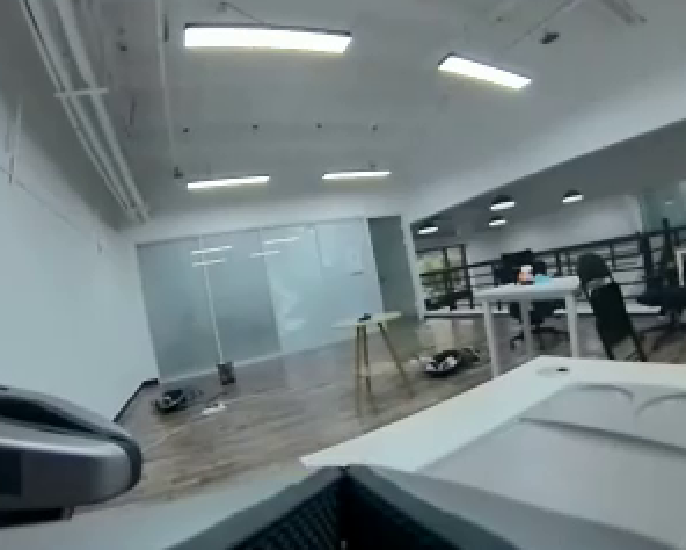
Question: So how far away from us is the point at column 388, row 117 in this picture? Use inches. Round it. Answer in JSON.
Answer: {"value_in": 205}

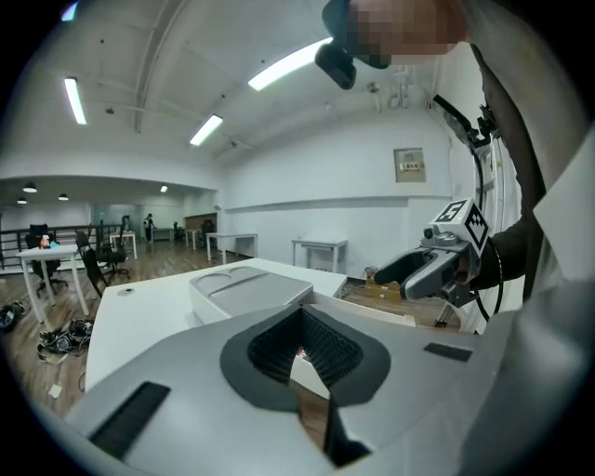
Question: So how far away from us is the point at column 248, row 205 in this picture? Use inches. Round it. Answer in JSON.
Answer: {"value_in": 139}

